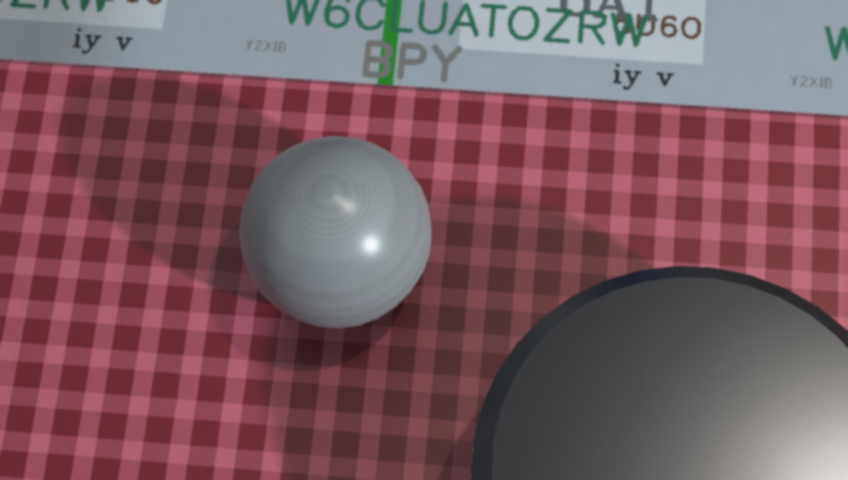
Query: Please compute the straight-line distance between the ball located at (335,231) and the surface at (607,31).
Result: around 1030 millimeters
Query: What's the camera's distance to the surface at (678,382)?
Result: around 379 millimeters
Query: which is nearer, the surface at (607,31) or the surface at (526,432)
Result: the surface at (526,432)
